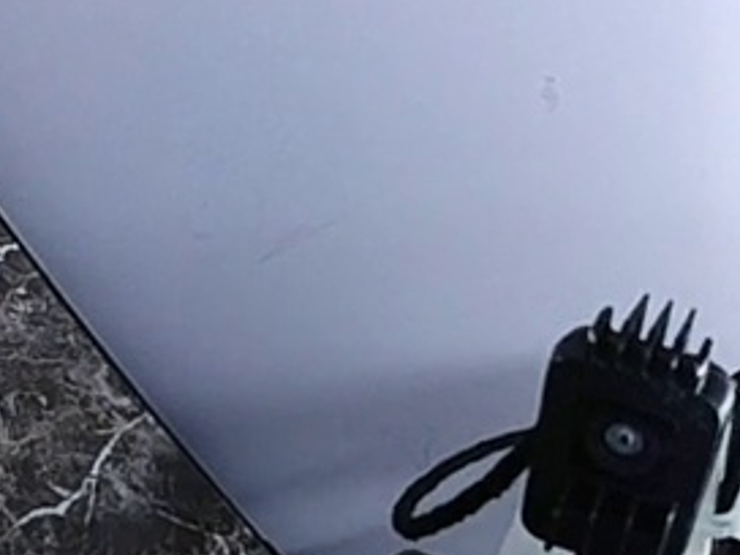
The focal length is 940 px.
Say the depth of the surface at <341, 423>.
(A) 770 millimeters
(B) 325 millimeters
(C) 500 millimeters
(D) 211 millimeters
(A) 770 millimeters
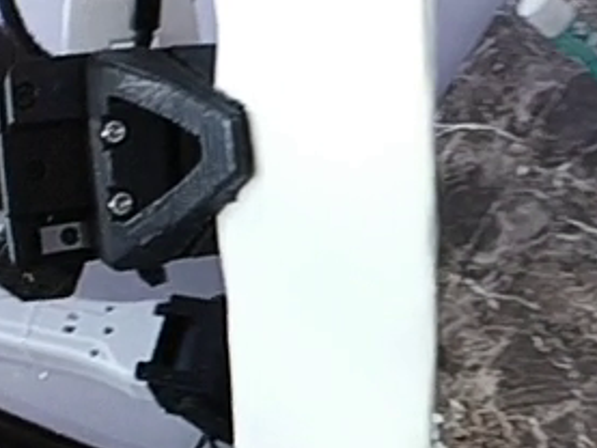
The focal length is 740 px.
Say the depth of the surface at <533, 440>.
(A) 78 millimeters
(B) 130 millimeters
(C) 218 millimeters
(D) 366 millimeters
(D) 366 millimeters
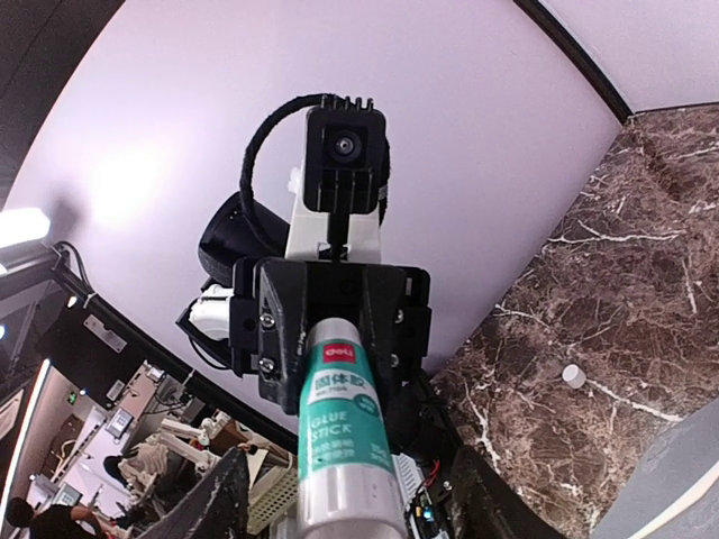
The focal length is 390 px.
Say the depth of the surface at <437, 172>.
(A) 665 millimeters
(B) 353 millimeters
(A) 665 millimeters
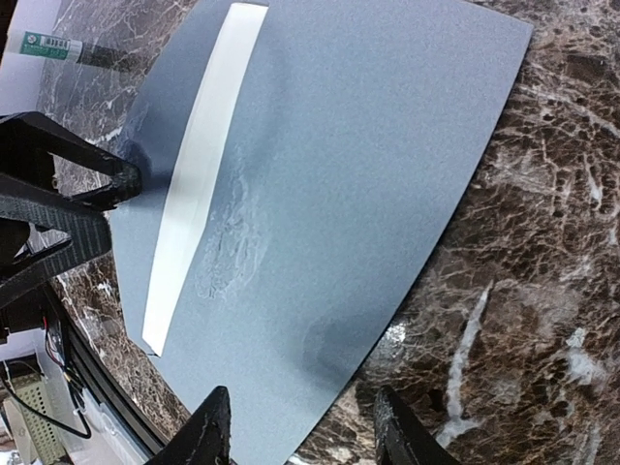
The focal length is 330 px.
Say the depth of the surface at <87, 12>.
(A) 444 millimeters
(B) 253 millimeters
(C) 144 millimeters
(B) 253 millimeters
